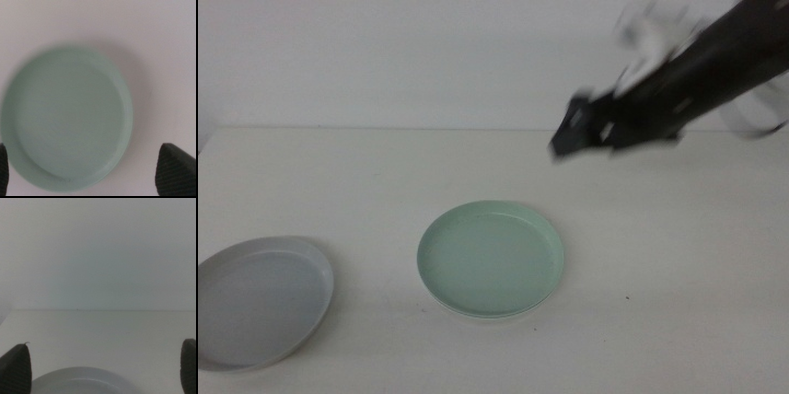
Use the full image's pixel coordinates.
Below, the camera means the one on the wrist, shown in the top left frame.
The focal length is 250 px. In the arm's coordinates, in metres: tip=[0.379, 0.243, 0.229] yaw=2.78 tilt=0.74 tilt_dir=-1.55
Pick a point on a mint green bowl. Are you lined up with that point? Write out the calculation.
Mint green bowl: pixel (68, 117)
Spot straight below the gripper: (130, 175)
Error right in the picture ≈ -0.080 m
Error up in the picture ≈ 0.078 m
Picture right, in the arm's axes = (cos(yaw), sin(yaw)) = (cos(2.78), sin(2.78)) = (-0.935, 0.354)
Picture up, in the arm's axes = (-sin(yaw), cos(yaw)) = (-0.354, -0.935)
Move = error right · picture right + error up · picture up = -0.080 · (-0.935, 0.354) + 0.078 · (-0.354, -0.935) = (0.047, -0.101) m
Goal = tip + move = (0.379, 0.243) + (0.047, -0.101) = (0.426, 0.142) m
Length of the move = √(0.047² + (-0.101)²) = 0.111 m
Lined up (within 0.02 m)? 0.111 ≥ 0.02, so no
